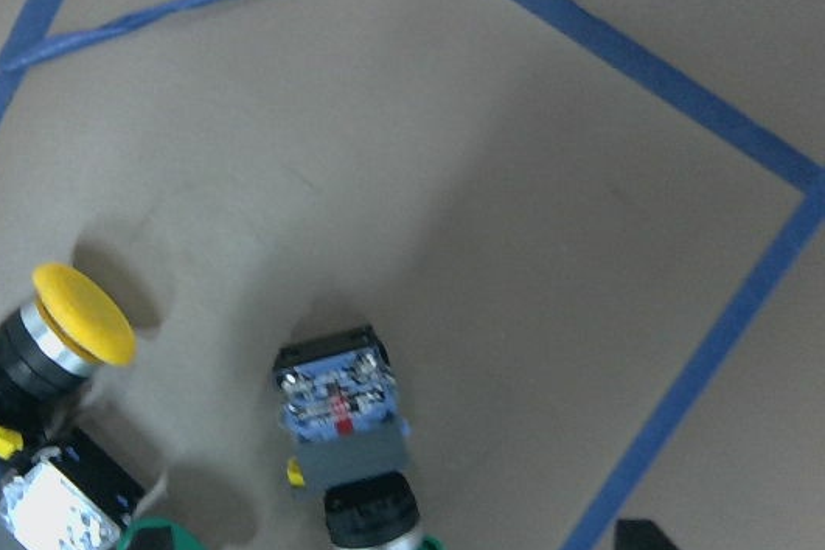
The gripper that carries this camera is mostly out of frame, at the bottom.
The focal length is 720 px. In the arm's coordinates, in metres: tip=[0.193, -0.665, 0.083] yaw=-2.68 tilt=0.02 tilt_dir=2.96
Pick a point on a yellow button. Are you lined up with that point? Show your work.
Yellow button: at (81, 311)
Where the gripper would land: (372, 449)
Error right in the image ≈ -0.084 m
Error up in the image ≈ 0.045 m
Image right, in the arm's axes = (cos(yaw), sin(yaw)) = (cos(-2.68), sin(-2.68)) = (-0.895, -0.445)
Image up, in the arm's axes = (-sin(yaw), cos(yaw)) = (0.445, -0.895)
Move = error right × image right + error up × image up = -0.084 × (-0.895, -0.445) + 0.045 × (0.445, -0.895) = (0.095, -0.003) m
Target = tip + move = (0.193, -0.665) + (0.095, -0.003) = (0.288, -0.668) m
Length of the move = √(0.095² + (-0.003)²) = 0.095 m
Lined up (within 0.02 m)? 0.095 ≥ 0.02, so no
